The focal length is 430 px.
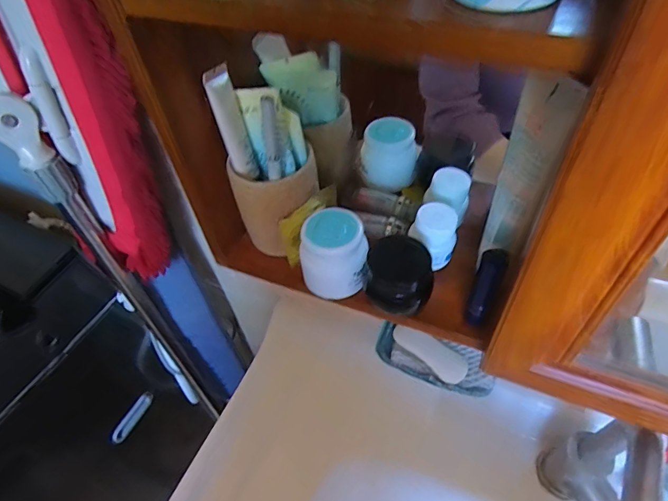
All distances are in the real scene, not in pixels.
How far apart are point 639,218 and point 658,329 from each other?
1.779ft

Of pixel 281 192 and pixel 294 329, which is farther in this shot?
pixel 294 329

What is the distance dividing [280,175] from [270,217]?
3.7 cm

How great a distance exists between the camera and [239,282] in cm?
69.7

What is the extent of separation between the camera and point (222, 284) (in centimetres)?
67.3

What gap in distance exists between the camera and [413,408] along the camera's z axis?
0.555 meters

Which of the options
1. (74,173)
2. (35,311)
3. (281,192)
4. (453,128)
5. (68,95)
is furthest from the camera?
(453,128)

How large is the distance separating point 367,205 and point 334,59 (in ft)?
0.435

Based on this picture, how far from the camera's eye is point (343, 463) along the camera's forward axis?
0.536m

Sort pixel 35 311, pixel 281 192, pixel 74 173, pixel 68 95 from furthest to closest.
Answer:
pixel 35 311 > pixel 74 173 > pixel 68 95 > pixel 281 192

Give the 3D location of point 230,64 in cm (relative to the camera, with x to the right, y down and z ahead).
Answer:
(-8.0, -14.3, 32.8)

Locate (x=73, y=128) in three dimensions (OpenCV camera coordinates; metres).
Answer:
(-0.260, -0.122, 0.425)

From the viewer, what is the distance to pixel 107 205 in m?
0.488

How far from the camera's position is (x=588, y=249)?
20.3 cm

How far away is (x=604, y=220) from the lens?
0.617 feet

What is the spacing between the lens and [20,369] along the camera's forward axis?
0.570 m

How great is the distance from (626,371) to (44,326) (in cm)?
65.7

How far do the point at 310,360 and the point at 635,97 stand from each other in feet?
1.647

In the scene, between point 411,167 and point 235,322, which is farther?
point 235,322

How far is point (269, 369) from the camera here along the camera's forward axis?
576mm

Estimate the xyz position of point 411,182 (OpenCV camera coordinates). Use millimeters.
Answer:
(82, -71, 446)

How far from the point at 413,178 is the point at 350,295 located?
161 mm

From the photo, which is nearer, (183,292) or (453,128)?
(183,292)
